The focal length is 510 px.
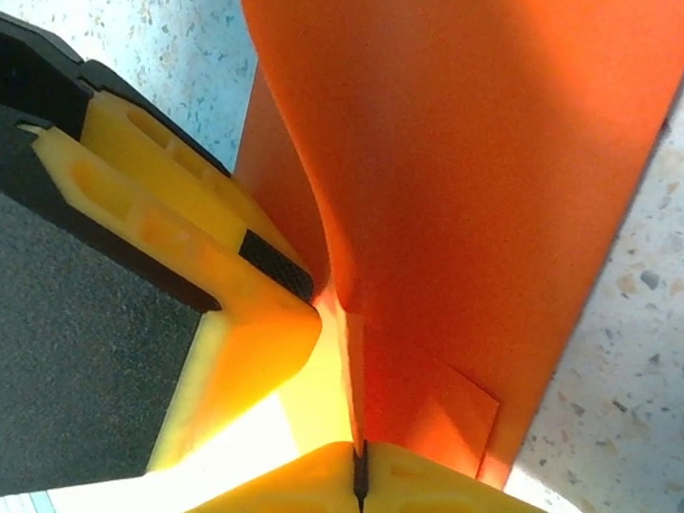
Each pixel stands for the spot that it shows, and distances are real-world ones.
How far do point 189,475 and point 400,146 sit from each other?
0.135 metres

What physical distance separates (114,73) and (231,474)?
11.7 cm

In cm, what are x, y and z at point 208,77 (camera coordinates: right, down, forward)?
(-3.8, -5.0, 14.8)

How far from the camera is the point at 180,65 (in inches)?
6.14

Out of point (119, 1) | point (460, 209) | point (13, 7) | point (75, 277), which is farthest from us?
point (13, 7)

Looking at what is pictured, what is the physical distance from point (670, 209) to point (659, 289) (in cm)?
1.2

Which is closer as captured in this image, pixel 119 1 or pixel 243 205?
pixel 243 205

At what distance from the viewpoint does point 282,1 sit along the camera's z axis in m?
0.119

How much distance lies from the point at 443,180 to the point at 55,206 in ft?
0.216

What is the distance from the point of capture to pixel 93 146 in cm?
10.4

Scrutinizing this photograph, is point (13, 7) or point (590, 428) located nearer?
point (590, 428)

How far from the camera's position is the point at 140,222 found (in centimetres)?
8.0

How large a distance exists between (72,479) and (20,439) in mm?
12

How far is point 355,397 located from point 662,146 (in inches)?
2.58

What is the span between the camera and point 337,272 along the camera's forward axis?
0.115 m

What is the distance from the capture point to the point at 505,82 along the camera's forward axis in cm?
9.0

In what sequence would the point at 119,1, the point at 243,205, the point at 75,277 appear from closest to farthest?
the point at 75,277 < the point at 243,205 < the point at 119,1

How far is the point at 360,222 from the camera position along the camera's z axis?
111 millimetres

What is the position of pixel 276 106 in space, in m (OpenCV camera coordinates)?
(-0.017, -0.038, 0.131)

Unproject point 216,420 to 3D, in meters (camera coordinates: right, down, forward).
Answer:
(-0.023, 0.029, 0.091)

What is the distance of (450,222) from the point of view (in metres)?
0.099

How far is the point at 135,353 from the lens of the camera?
0.075m

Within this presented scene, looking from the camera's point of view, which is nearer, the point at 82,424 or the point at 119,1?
the point at 82,424
